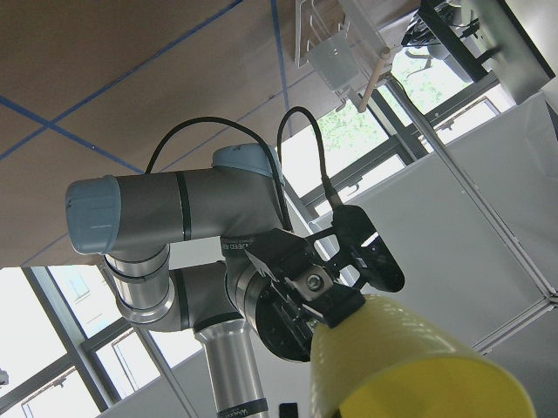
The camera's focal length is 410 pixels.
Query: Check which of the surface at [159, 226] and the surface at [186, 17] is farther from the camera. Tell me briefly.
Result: The surface at [186, 17] lies farther out.
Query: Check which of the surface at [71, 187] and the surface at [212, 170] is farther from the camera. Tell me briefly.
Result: The surface at [212, 170] lies farther out.
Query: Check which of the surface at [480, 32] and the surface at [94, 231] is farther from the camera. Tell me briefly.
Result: The surface at [480, 32] lies farther out.
